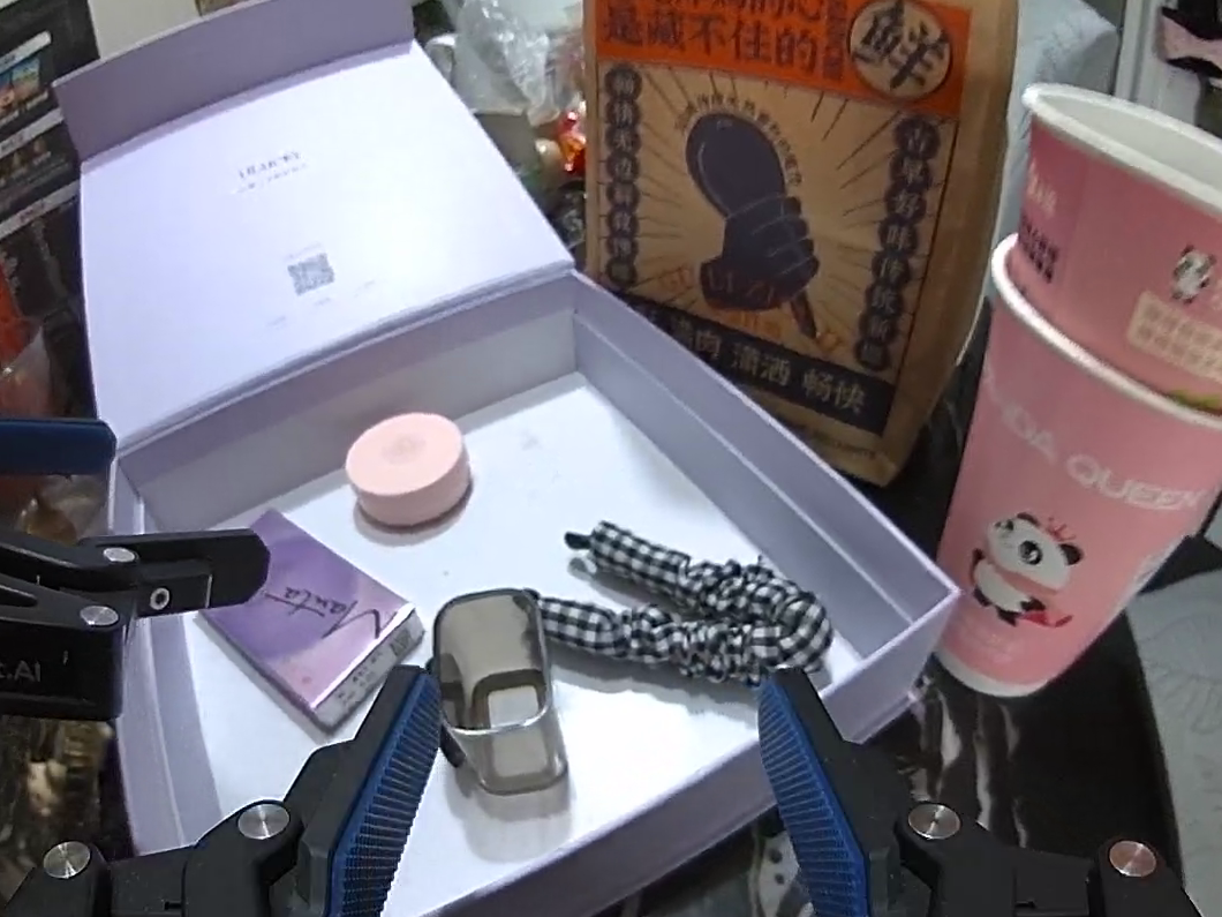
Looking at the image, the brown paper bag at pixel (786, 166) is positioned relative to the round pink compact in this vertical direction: up.
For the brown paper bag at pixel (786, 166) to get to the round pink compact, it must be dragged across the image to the left.
